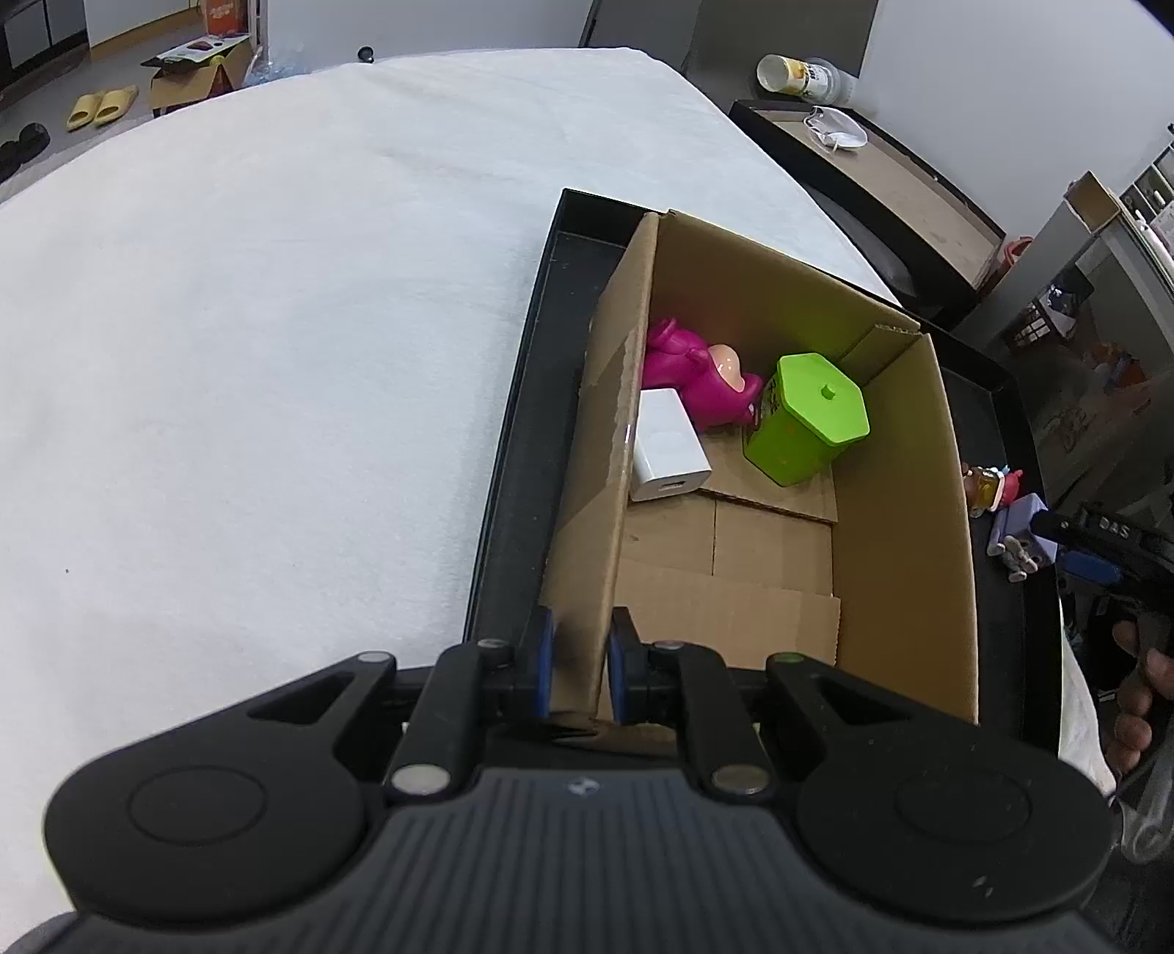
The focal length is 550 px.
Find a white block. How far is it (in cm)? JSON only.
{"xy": [670, 461], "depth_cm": 23.5}
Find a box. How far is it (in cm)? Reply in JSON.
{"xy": [850, 568], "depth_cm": 25.3}
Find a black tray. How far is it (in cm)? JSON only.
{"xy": [593, 230], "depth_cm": 32.6}
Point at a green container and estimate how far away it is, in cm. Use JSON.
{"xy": [808, 415], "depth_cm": 23.7}
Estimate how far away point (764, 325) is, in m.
0.250
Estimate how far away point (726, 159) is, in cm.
43.5
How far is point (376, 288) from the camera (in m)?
0.282
